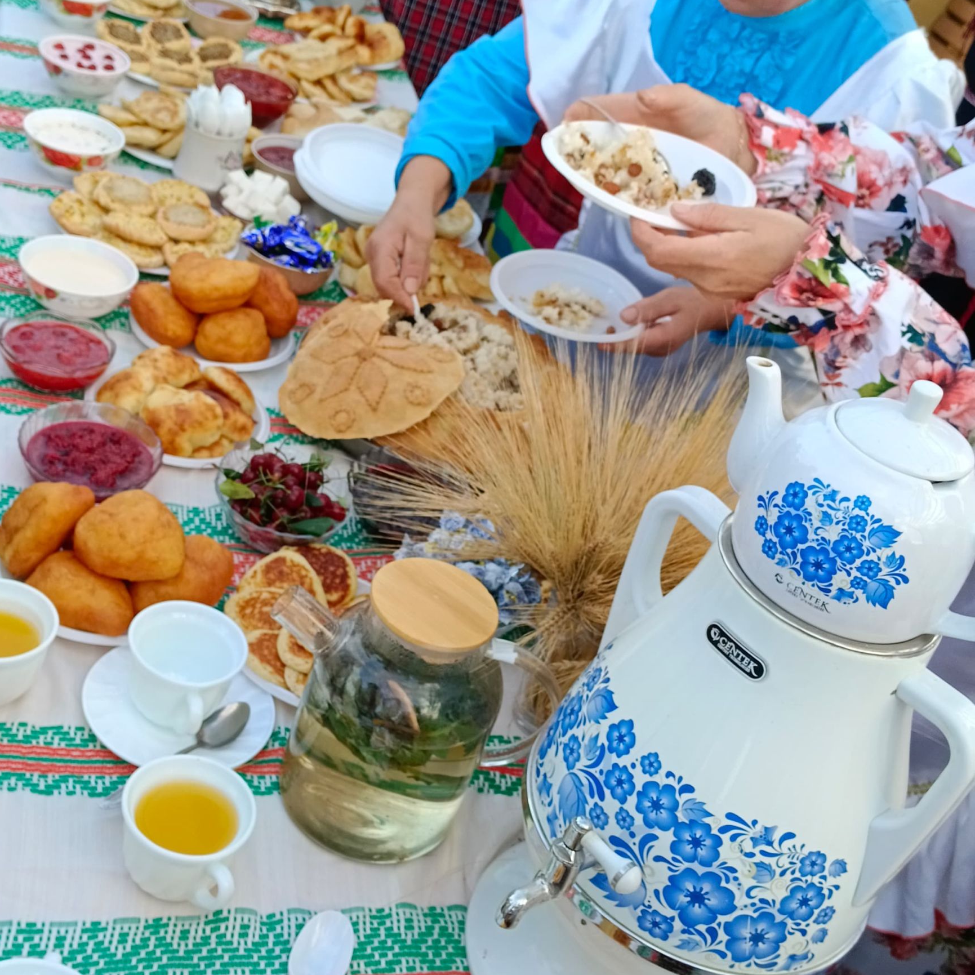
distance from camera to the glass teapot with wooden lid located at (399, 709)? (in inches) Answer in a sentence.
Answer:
I'd estimate 37.7 in.
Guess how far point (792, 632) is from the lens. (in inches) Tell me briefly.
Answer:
Approximately 32.8 in.
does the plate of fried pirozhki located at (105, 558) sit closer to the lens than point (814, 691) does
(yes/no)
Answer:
No
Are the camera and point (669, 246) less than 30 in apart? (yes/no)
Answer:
No
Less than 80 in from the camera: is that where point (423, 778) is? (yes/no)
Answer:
Yes
